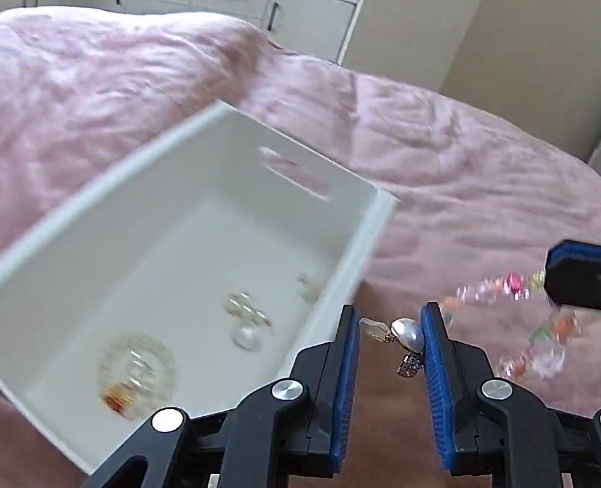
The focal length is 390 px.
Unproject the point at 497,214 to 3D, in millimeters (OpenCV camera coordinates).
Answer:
(292, -42, 527)

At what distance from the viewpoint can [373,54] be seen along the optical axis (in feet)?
4.034

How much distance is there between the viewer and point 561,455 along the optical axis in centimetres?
5.5

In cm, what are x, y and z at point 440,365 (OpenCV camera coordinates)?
(3.3, 3.0, 8.7)

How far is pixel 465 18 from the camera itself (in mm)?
1077

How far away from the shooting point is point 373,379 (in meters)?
0.308

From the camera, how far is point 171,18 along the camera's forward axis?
671 mm

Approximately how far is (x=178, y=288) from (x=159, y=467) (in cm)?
26.7

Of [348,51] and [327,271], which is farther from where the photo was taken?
[348,51]

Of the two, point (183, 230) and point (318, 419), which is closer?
point (318, 419)

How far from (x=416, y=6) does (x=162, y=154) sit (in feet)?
3.879

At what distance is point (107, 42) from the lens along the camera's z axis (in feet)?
1.960

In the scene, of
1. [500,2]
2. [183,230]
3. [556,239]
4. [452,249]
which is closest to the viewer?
[183,230]

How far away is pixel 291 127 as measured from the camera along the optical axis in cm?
53.0

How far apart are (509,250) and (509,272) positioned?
46mm

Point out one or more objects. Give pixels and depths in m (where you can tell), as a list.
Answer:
- white tray (63, 220): 0.206 m
- bead bracelet (136, 373)
- pearl earring (404, 333): 0.113 m

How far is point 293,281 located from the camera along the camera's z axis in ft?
1.168

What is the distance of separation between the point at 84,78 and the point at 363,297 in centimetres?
52.6
